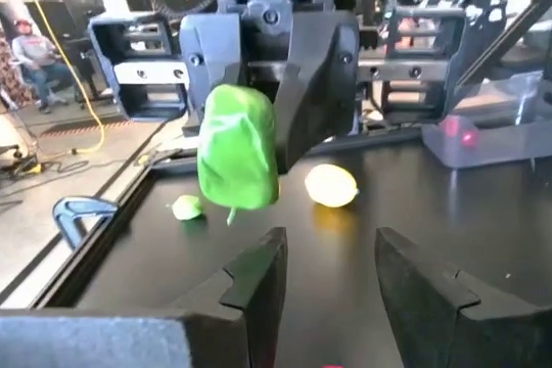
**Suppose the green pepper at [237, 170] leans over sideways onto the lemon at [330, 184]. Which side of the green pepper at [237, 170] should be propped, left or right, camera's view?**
right

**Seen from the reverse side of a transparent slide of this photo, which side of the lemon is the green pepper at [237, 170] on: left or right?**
right

